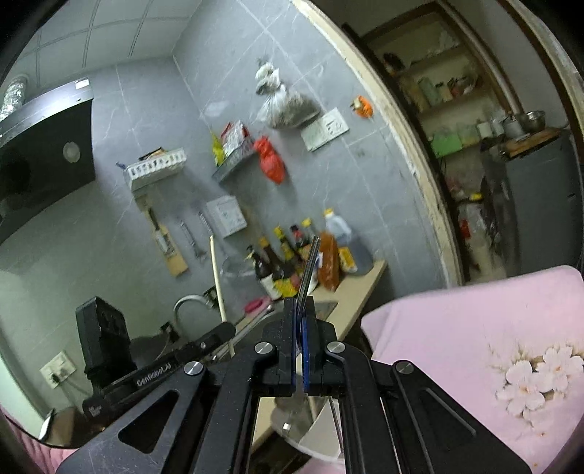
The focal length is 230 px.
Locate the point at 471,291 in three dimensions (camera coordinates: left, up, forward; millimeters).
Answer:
(-370, -96, 349)

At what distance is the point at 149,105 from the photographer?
0.781 meters

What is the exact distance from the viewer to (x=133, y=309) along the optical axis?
2.092ft

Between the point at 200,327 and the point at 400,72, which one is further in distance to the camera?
the point at 400,72

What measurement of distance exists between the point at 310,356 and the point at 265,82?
2.602 feet

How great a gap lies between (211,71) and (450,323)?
130.8cm

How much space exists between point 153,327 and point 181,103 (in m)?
1.091

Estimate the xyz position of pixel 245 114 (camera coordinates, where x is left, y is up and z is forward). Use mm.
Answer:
(206, 560, 824)

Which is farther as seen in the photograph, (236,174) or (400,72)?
(400,72)

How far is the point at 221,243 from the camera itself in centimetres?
93.7

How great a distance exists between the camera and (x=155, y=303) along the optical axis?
0.702 m

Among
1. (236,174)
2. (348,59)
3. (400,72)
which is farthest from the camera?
(400,72)

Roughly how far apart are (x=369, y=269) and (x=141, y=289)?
83.4 centimetres

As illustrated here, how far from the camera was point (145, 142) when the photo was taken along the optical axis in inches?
30.03

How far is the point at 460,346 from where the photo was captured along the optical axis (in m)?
0.289

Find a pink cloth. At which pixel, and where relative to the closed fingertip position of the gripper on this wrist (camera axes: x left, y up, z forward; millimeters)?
(456, 328), offset (-308, -121, 192)

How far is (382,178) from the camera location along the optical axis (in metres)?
0.646

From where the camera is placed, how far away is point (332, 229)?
0.760m
